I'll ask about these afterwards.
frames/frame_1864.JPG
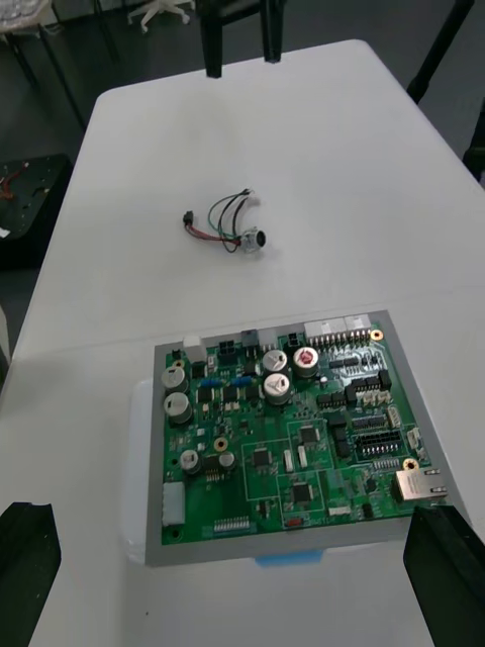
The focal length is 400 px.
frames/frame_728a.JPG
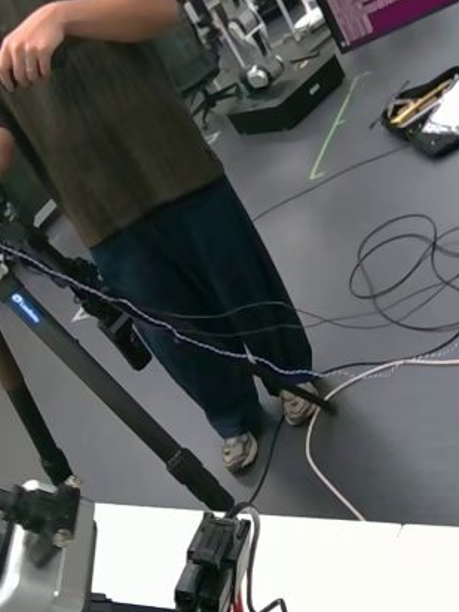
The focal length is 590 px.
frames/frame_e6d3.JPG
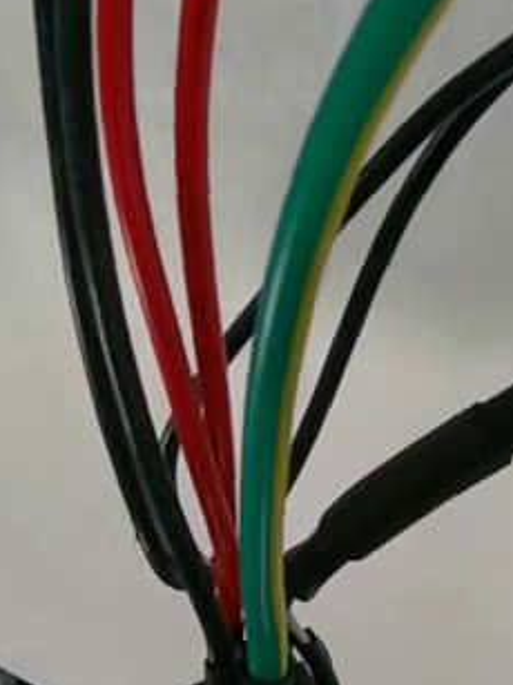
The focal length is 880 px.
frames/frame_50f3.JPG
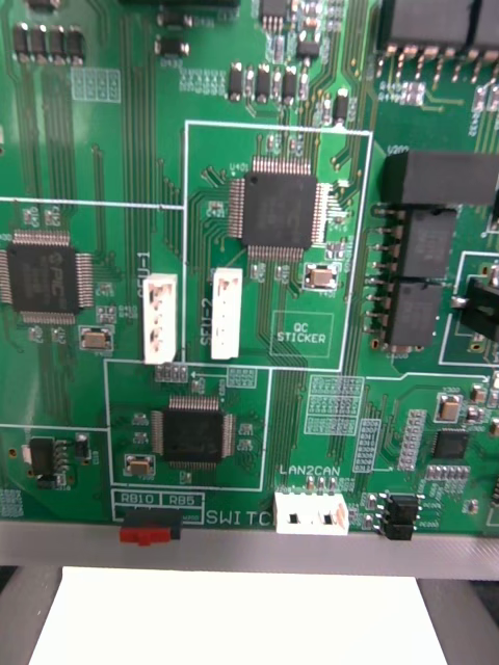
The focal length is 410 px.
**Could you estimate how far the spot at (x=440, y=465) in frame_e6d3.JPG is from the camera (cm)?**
7.2

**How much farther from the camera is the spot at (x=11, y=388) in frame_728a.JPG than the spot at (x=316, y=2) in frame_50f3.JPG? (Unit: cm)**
106.0

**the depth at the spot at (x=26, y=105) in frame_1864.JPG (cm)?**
302.4

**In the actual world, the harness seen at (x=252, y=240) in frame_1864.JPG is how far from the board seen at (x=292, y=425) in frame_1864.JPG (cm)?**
36.4

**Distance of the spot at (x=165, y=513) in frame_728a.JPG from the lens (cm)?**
69.9

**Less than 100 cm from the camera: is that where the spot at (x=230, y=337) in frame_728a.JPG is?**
Nope

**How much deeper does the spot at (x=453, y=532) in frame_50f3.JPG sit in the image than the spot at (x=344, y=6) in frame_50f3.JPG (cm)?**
2.0

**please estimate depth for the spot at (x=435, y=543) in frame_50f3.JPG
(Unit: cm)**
6.5

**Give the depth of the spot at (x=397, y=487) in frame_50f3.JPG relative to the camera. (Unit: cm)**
6.2

